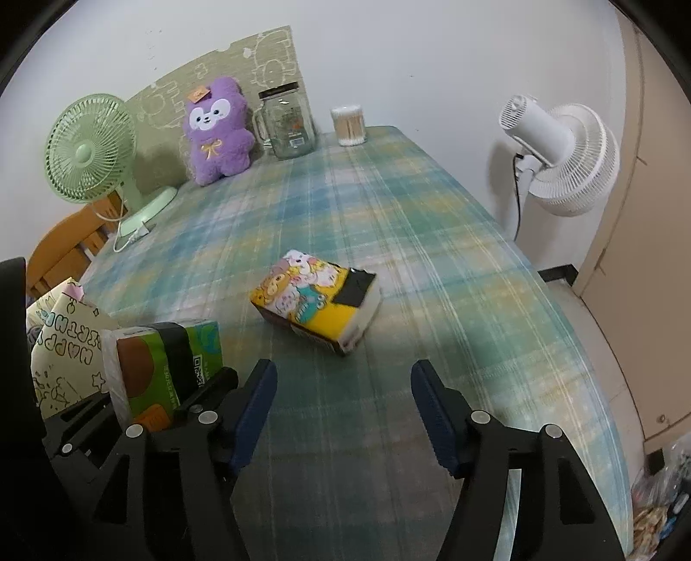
> What is the depth value of the yellow cartoon tissue pack seen at (318, 298)? (in mm) No need to be exact.
157 mm
> Give the depth of the green tissue pack seen at (169, 367) relative to the camera. (in mm) No need to be exact.
105 mm
> Measure the yellow cartoon tissue pack seen at (318, 298) for me, longest side. (in mm) No need to be exact.
77 mm
